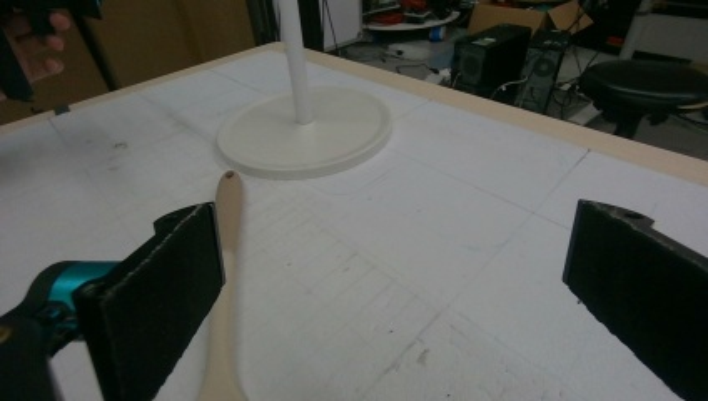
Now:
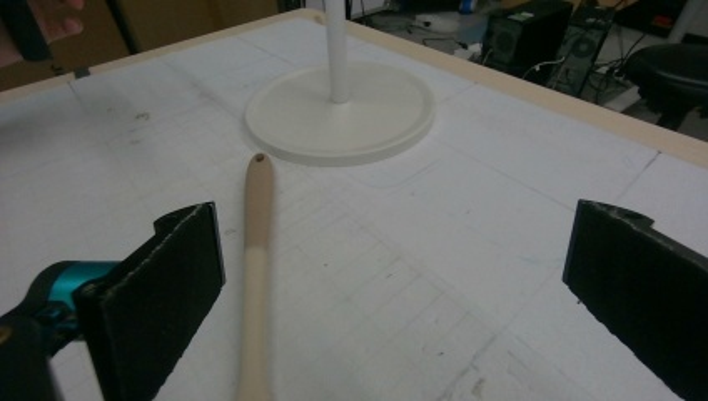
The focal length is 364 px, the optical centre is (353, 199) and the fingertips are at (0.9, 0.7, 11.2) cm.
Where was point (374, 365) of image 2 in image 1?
[331, 345]
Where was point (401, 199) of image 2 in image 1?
[359, 204]
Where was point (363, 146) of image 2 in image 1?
[324, 159]
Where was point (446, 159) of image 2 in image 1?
[402, 167]
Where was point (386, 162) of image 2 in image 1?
[347, 173]
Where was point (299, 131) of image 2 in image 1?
[267, 149]
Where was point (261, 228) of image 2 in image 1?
[230, 236]
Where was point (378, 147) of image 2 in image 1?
[338, 160]
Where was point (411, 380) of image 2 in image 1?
[364, 355]
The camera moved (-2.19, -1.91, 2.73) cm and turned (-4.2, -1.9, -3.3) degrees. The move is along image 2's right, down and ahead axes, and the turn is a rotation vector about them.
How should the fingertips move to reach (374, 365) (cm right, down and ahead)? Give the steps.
Match in image 1: (331, 345)
Lens distortion: small
With the camera's turn undone = (331, 345) rotated by (4.2, 1.9, 3.3) degrees = (336, 314)
Shift in y = 314 - 365 = -51 px
Pixels from centre = 314 - 199 = 115 px
Depth = (focal length * move down - pixels from centre * move ahead) / shift = (364 * (-1.91) - 115 * 2.73) / (-51) = (-695.24 - 313.95) / (-51) = -1009.19 / (-51) = 19.8 cm
Right of the camera = (x - centre x) * depth / focal length = (374 - 353) * 19.8 / 364 = 1.1 cm
Down from the camera = (y - centre y) * depth / focal length = (365 - 199) * 19.8 / 364 = 9.0 cm
Offset = (right, down, depth) - fingertips = (1.1, 9.0, 19.8) - (0.9, 0.7, 11.2) = (0.2, 8.3, 8.6) cm
Would closing now pinch that exact spot? no
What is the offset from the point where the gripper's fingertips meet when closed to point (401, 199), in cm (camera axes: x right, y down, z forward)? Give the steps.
Match in image 1: (359, 204)
Lens distortion: small
With the camera's turn undone = (359, 204) rotated by (4.2, 1.9, 3.3) degrees = (372, 178)
Shift in x = 372 - 401 = -29 px
Pixels from centre = 372 - 353 = 19 px
Depth = (focal length * move right - pixels from centre * move ahead) / shift = (364 * (-2.19) - 19 * 2.73) / (-29) = (-797.16 - 51.87) / (-29) = -849.03 / (-29) = 29.3 cm
Right of the camera = (x - centre x) * depth / focal length = (401 - 353) * 29.3 / 364 = 3.9 cm
Down from the camera = (y - centre y) * depth / focal length = (199 - 199) * 29.3 / 364 = 0.0 cm
Offset = (right, down, depth) - fingertips = (3.9, 0.0, 29.3) - (0.9, 0.7, 11.2) = (3.0, -0.7, 18.1) cm
Would closing now pinch that exact spot? no
